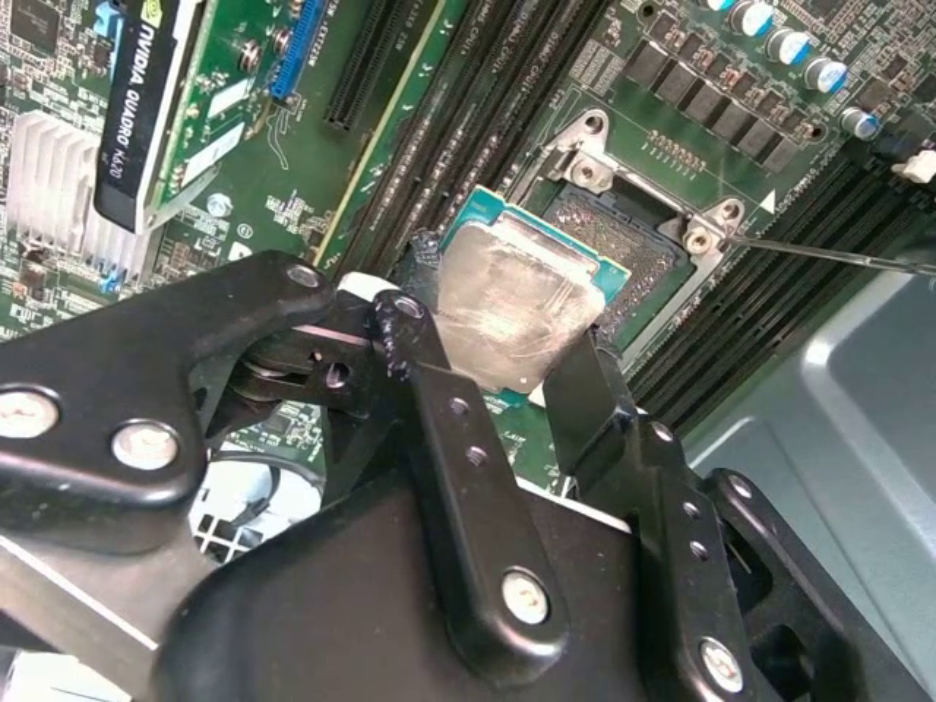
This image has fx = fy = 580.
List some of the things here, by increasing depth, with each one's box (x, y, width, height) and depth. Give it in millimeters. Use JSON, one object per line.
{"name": "silver heatsink", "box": [7, 111, 144, 171], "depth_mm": 175}
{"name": "green motherboard", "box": [0, 0, 936, 364], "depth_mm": 180}

